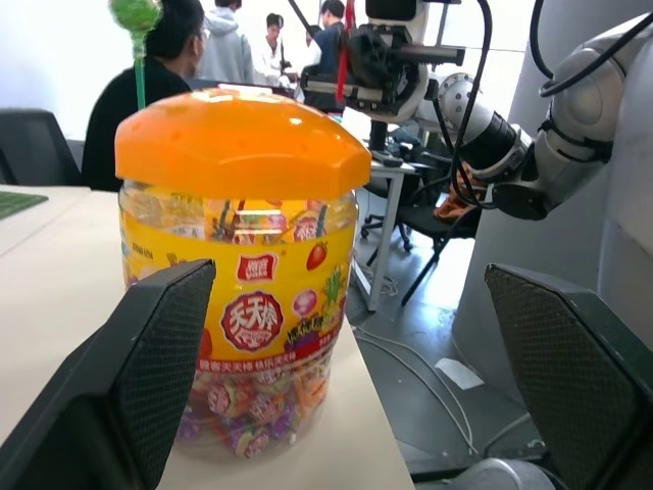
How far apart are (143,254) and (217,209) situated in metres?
0.042

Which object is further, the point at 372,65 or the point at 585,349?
the point at 372,65

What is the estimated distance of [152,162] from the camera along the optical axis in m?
0.173

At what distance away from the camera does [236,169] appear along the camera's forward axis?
166mm

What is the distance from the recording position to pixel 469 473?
40.1 cm

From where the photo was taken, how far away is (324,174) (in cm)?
17.8

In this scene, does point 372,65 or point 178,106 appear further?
point 372,65

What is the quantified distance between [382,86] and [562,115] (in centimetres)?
15.5

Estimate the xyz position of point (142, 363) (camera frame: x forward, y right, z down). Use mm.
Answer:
(63, -29, 18)

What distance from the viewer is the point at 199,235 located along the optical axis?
167 millimetres

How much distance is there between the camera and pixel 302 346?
20.4 cm

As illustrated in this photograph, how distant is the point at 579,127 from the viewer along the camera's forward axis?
325 mm

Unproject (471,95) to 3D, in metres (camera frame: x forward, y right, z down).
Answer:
(0.340, 0.124, -0.128)

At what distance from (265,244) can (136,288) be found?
96mm

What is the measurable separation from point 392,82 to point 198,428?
0.911 feet

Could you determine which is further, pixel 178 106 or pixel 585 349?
pixel 178 106

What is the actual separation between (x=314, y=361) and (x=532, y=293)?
153 millimetres

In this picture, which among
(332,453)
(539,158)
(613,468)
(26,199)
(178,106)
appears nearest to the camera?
(613,468)

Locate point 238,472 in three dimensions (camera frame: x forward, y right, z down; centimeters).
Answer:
(23.9, -5.2, 13.5)

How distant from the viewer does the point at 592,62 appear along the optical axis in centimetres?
29.0

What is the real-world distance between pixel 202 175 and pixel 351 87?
196 mm

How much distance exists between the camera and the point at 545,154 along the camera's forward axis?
0.370 metres

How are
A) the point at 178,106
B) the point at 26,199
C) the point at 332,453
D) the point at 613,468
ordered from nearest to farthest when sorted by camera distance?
the point at 613,468, the point at 178,106, the point at 332,453, the point at 26,199
